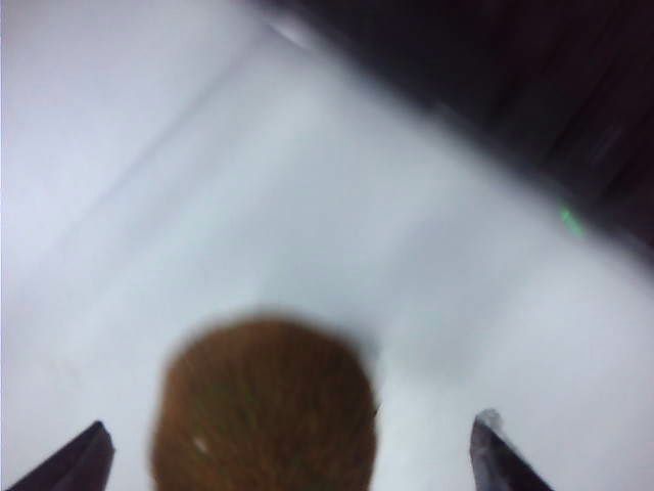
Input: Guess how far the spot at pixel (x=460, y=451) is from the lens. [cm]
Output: I'd say 19.9cm.
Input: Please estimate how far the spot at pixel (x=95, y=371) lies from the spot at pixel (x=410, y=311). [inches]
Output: Estimated: 5.6in.
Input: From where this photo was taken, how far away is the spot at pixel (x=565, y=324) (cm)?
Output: That's 19.7cm.
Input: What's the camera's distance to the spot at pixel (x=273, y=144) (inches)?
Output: Its depth is about 8.1in.
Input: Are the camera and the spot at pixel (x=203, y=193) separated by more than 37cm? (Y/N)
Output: N
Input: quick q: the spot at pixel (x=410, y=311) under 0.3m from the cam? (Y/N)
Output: Y
